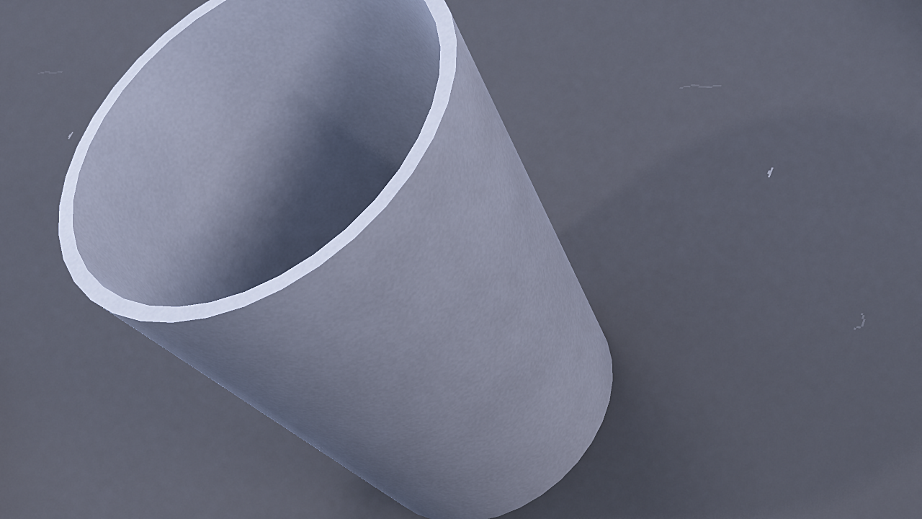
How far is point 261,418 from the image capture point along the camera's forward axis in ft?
1.283

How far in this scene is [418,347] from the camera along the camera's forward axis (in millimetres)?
295

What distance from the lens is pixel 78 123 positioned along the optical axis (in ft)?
1.615

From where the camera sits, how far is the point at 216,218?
34.0 cm

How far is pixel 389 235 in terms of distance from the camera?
0.275 m

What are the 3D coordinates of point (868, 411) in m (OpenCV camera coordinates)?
(0.075, 0.028, 0.320)

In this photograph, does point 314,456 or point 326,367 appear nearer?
point 326,367

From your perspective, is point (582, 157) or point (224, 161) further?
point (582, 157)

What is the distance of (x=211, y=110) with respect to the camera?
33.4cm

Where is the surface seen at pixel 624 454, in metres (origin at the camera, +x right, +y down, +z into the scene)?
(0.032, 0.038, 0.340)

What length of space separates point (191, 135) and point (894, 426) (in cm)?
14.2

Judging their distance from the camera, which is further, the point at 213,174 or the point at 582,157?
the point at 582,157

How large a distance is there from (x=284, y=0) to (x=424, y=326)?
72 millimetres

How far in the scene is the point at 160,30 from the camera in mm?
500

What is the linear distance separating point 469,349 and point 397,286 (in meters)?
0.026

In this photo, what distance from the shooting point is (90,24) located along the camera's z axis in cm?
52.0

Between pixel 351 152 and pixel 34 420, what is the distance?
0.422 feet
